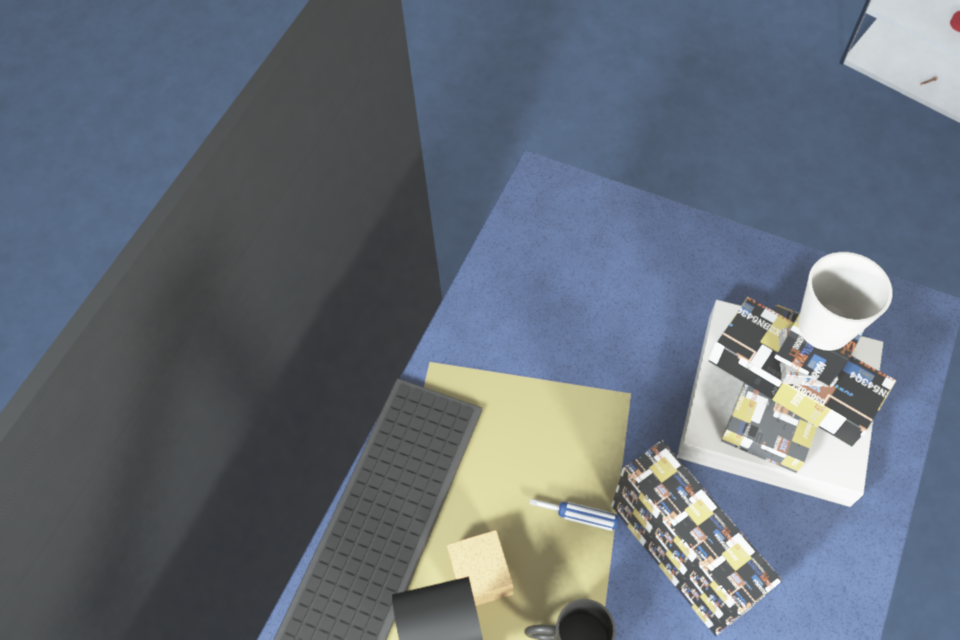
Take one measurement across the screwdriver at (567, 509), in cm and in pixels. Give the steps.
True size ≈ 11.6 cm
Edge pixels: (530, 501), (617, 522)
Size in the image = √((617 - 530)² + (522 - 501)²) = 89 px
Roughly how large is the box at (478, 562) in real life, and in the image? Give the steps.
True size ≈ 7.8 cm
Edge pixels: (471, 538), (490, 600)
Size in the image = √((490 - 471)² + (600 - 538)²) = 65 px
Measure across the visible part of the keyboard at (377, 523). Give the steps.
True size ≈ 13.1 cm
Edge pixels: (337, 504), (425, 546)
Size in the image = √((425 - 337)² + (546 - 504)²) = 98 px
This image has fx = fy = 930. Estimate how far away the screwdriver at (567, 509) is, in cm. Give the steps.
Depth = focal length × true size / size in the image = 930 × 11.6 / 89 = 121.2 cm
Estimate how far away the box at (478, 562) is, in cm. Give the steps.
Depth = focal length × true size / size in the image = 930 × 7.8 / 65 = 111.6 cm
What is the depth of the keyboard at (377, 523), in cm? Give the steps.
Depth = focal length × true size / size in the image = 930 × 13.1 / 98 = 124.3 cm
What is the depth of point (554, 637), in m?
1.12
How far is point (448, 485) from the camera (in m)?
1.24
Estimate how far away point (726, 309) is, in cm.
130.6
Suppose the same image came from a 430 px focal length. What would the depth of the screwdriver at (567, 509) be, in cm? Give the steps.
Depth = focal length × true size / size in the image = 430 × 11.6 / 89 = 56.0 cm
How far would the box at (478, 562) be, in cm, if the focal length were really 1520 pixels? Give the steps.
Depth = focal length × true size / size in the image = 1520 × 7.8 / 65 = 182.4 cm
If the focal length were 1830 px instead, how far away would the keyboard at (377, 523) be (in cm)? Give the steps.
Depth = focal length × true size / size in the image = 1830 × 13.1 / 98 = 244.6 cm
